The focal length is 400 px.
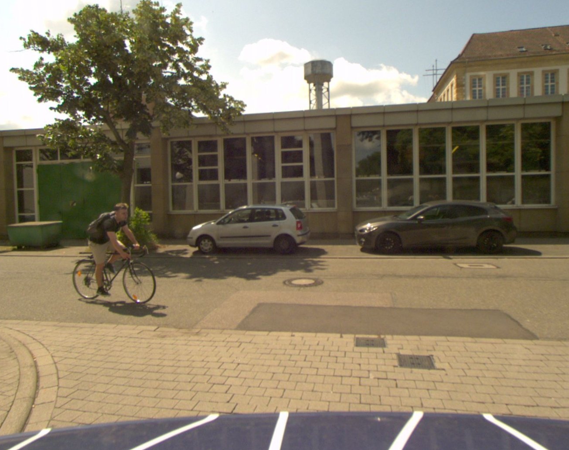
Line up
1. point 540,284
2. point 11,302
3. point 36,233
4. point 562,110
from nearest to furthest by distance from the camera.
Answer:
point 11,302 < point 540,284 < point 562,110 < point 36,233

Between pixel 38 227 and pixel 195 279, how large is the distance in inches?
374

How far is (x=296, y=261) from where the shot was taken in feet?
36.5

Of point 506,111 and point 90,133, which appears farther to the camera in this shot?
point 90,133

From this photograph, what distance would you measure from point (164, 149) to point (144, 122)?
12.9ft

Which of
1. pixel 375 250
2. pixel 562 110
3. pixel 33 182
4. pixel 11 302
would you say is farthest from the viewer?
pixel 33 182

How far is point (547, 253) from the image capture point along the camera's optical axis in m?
12.1

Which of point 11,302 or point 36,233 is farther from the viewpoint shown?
point 36,233

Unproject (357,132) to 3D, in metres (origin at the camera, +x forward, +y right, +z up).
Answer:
(14.59, 2.72, 3.40)

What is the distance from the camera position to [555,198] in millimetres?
13895

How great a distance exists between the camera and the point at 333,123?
1473 centimetres

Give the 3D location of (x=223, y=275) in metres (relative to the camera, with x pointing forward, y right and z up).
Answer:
(9.67, -1.47, -1.21)

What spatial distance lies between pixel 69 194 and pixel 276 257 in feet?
36.5

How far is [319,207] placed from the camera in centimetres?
1568

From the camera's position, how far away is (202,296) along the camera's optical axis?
24.6 feet

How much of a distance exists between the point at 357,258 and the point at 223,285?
5160mm

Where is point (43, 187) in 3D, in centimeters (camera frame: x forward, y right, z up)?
(1789, -1083, 173)

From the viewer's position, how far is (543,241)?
14075 millimetres

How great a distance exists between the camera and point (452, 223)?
10.9 metres

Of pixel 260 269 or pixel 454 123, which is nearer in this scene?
pixel 260 269

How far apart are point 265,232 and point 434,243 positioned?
4741 millimetres

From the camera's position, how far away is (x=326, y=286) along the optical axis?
8.50 metres

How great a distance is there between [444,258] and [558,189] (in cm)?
567
